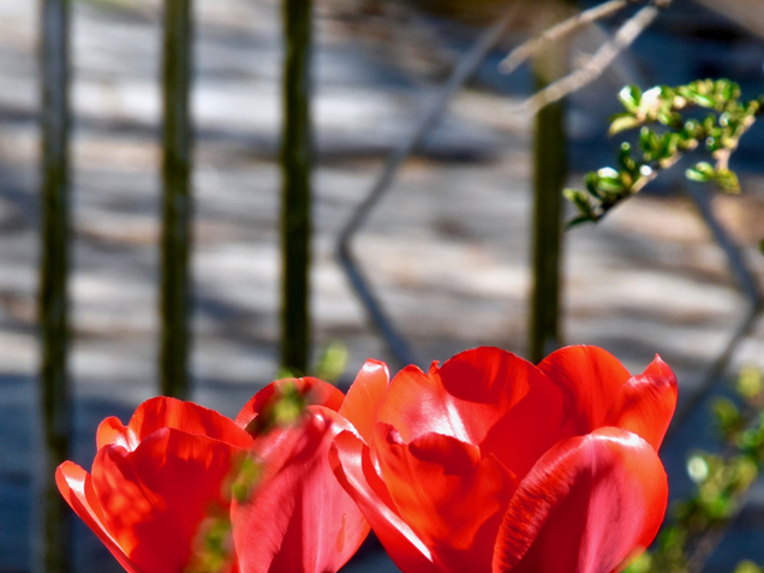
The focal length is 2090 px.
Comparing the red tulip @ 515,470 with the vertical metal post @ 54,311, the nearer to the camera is the red tulip.
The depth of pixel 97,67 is 6.6 feet.
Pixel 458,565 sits 1.7 feet from the camera.
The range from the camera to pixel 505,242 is 6.8 feet.
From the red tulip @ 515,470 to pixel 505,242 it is 5.1 feet.
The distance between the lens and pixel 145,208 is 6.7 feet.
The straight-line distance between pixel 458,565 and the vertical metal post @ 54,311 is 3.8 feet.
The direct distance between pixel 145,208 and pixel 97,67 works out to 0.5 feet.
